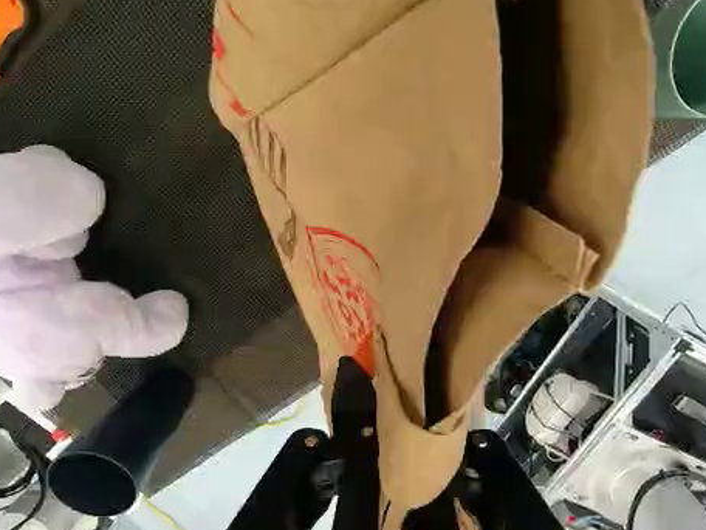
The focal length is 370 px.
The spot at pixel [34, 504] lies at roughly 72.8cm from the camera.
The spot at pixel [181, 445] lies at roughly 58.3cm from the camera.
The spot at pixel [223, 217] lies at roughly 47.6cm from the camera.
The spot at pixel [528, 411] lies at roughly 79.4cm from the camera.
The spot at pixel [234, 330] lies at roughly 52.0cm from the camera.
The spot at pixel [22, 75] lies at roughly 44.4cm from the camera.
